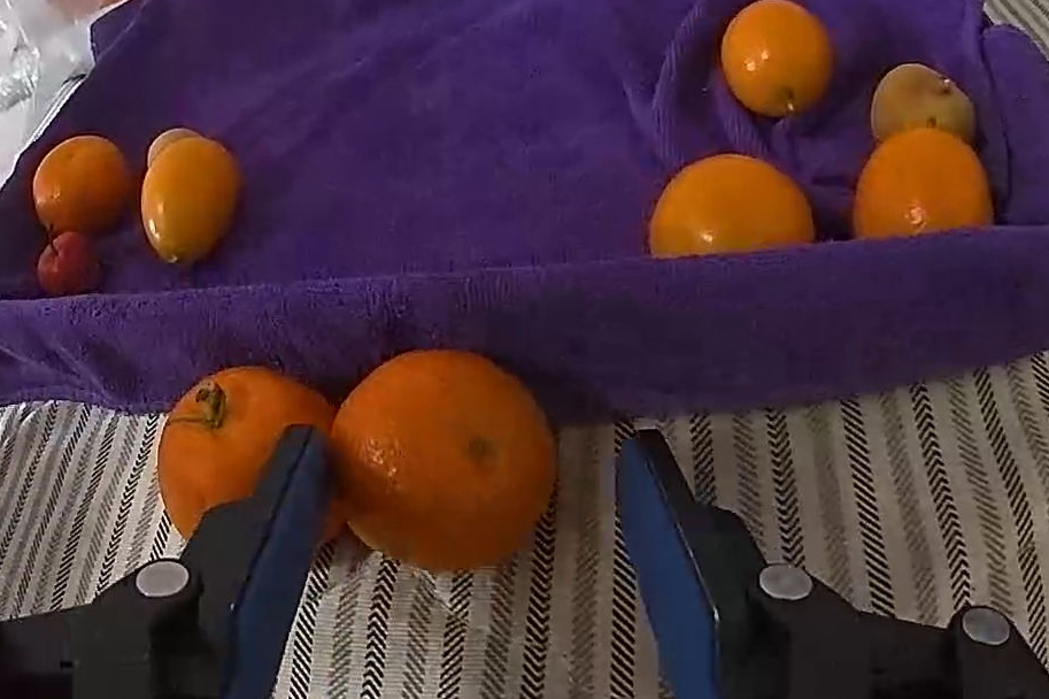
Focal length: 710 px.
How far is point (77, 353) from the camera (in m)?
0.17
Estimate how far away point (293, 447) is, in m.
0.11
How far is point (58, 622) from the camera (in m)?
0.07
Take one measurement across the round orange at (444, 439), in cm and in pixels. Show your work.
Real span ≈ 3.9 cm
Endpoints: (444, 351), (444, 570)
Apparent span = 570 − 351 = 219 px
